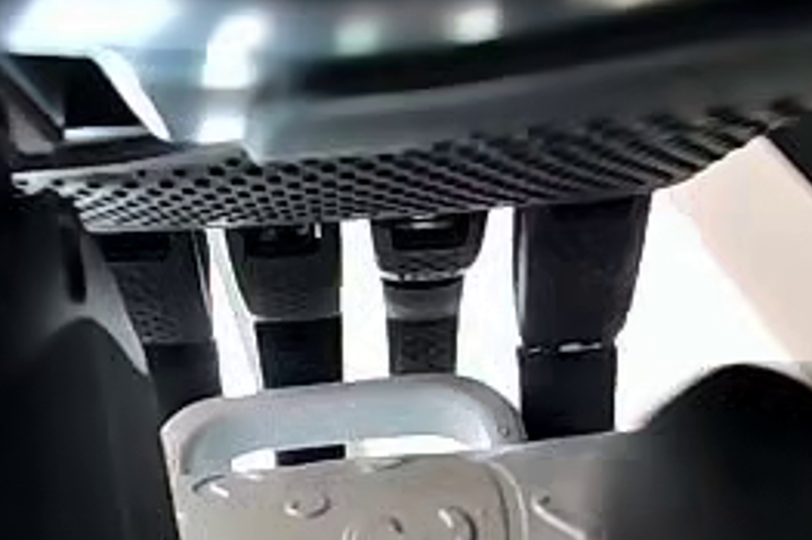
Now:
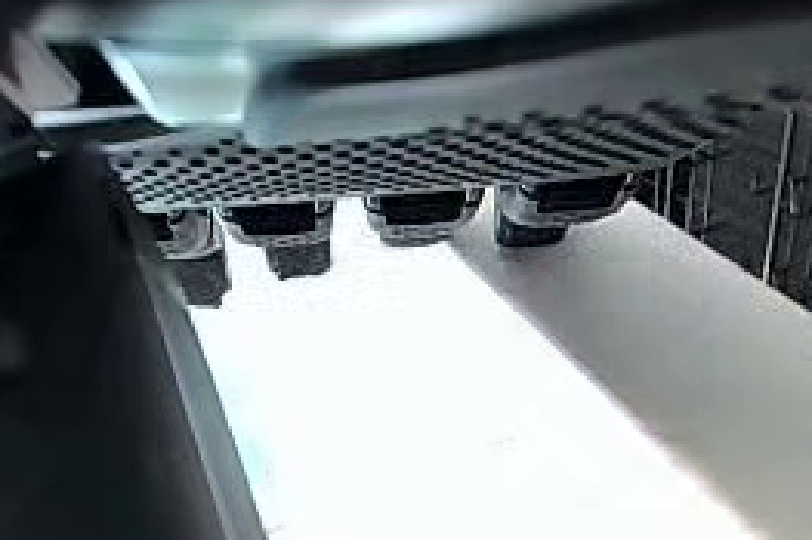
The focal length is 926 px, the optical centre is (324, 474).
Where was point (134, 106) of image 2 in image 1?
on the gripper
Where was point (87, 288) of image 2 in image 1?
on the gripper
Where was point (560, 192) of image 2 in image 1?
on the gripper
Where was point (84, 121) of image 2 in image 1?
on the gripper
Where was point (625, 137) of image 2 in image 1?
on the gripper
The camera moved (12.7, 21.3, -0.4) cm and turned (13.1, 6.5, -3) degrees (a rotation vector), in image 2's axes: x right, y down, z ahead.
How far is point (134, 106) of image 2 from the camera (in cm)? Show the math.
In image 1: it moves with the camera, so can't triangulate
Depth by eye ≈ 7.5 cm
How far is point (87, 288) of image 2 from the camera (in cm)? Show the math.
In image 1: it moves with the camera, so can't triangulate
Depth by eye ≈ 5.2 cm
